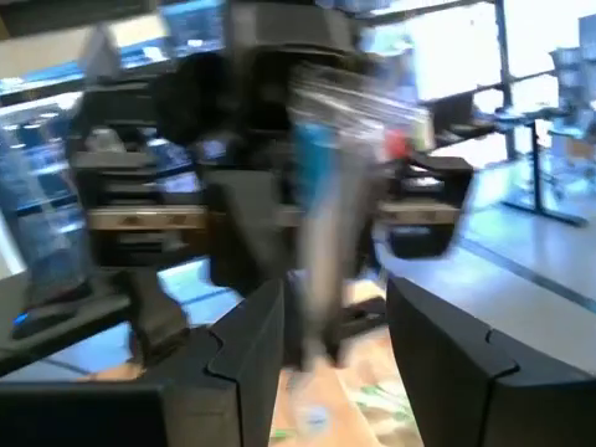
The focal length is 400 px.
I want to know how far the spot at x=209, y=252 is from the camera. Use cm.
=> Approx. 17.8 centimetres
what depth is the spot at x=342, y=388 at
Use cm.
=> Approx. 57.4 centimetres
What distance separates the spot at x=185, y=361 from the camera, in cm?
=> Approx. 6.2 centimetres
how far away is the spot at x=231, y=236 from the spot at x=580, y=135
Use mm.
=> Approx. 3789 millimetres
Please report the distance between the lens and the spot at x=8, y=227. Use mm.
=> Approx. 3250 millimetres
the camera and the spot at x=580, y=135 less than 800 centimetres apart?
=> Yes
